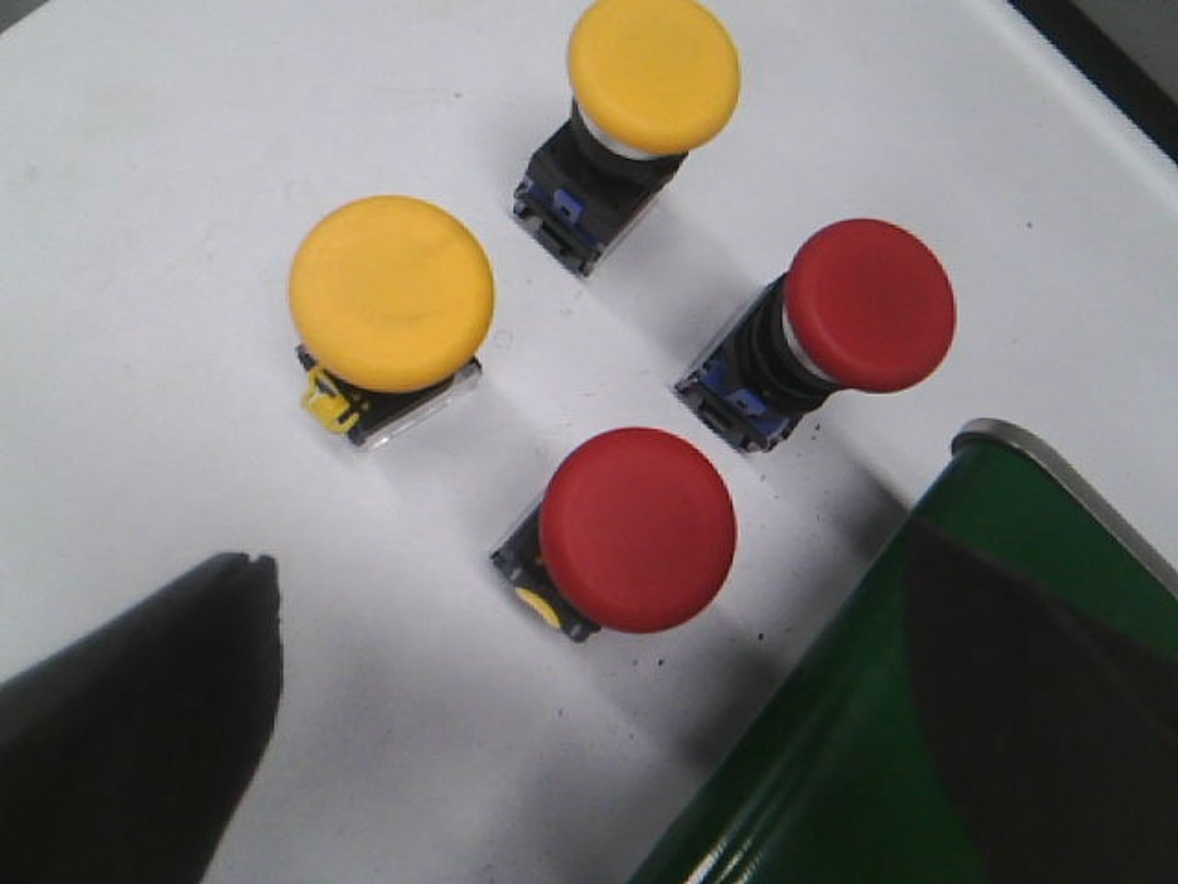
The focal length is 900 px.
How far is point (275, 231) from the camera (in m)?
0.24
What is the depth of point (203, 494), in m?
0.22
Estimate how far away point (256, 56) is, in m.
0.25
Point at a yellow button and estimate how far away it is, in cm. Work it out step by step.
Position in the image: (391, 277)
Edge pixels: (289, 293), (492, 293)
Size in pixels = 492 - 289 = 203 px
True size ≈ 3.7 cm
Distance from the camera = focal length · true size / size in pixels = 900 · 3.7 / 203 = 16.4 cm
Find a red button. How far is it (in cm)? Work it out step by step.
Position in the image: (635, 511)
Edge pixels: (637, 428), (637, 630)
Size in pixels = 630 - 428 = 202 px
True size ≈ 3.8 cm
Distance from the camera = focal length · true size / size in pixels = 900 · 3.8 / 202 = 16.9 cm
